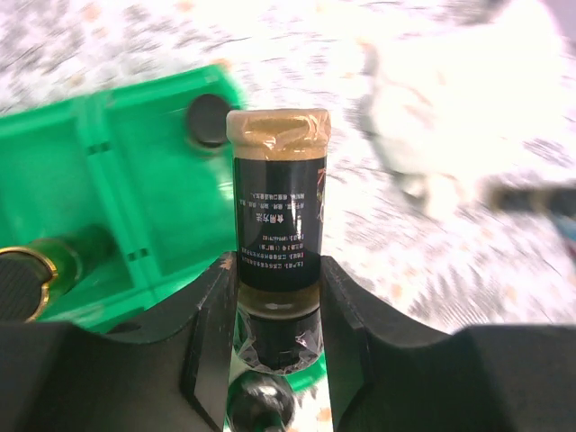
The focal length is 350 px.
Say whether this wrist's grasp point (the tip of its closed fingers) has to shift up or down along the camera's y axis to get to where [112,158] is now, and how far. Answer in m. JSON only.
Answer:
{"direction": "up", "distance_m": 0.065}

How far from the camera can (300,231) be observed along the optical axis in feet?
0.417

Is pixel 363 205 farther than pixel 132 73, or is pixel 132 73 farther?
pixel 363 205

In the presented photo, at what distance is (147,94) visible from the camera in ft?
1.029

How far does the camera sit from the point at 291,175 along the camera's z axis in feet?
0.392

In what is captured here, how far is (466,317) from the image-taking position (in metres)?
0.471

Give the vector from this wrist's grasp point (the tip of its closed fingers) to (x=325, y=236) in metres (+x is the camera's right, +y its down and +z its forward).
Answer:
(0.053, 0.002, 0.261)

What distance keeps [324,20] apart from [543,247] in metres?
0.430

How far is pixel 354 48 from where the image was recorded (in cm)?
40.4

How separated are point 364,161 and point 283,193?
0.316 m

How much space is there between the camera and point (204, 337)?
0.282 ft

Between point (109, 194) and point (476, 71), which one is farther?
point (476, 71)

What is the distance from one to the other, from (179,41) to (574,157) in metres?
0.552

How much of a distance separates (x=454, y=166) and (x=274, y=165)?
32.0 centimetres

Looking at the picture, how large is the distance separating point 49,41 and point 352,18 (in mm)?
314

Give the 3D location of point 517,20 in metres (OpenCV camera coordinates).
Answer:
(0.274, -0.230, 0.404)

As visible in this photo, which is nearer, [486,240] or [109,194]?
[109,194]

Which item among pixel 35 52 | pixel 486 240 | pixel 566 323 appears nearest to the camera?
pixel 35 52

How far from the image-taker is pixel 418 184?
394 millimetres

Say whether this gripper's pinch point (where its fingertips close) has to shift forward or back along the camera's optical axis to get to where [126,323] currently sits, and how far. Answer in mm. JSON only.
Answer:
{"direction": "back", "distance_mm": 72}

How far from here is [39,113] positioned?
29.6 centimetres

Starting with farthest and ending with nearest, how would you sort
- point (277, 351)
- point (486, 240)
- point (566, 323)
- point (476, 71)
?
point (566, 323)
point (486, 240)
point (476, 71)
point (277, 351)

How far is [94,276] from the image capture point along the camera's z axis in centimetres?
34.2

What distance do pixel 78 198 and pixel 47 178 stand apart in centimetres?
3.3

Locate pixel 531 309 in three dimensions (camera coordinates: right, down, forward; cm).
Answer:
(35.9, 12.9, 49.9)

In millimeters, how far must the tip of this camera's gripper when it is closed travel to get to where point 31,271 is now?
133

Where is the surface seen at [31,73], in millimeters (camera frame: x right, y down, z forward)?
(-232, -136, 325)
